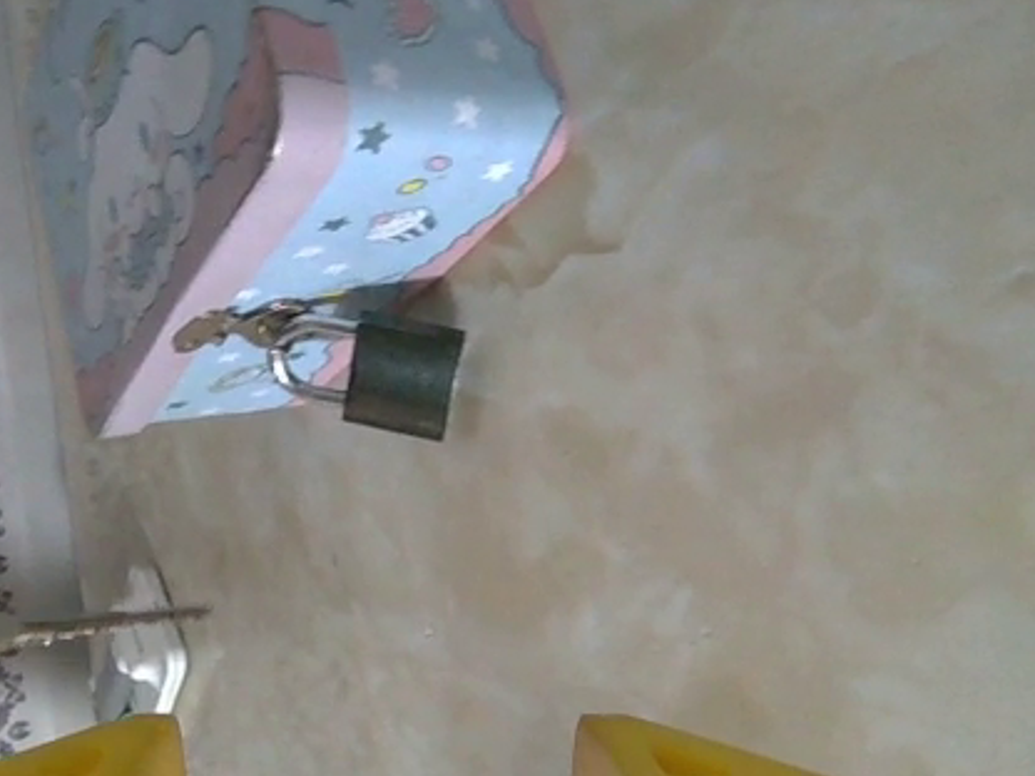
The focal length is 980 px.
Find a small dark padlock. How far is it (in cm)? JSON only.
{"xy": [404, 359], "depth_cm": 25.1}
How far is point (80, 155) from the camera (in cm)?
29.0
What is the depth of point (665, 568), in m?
0.207
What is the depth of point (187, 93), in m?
0.212
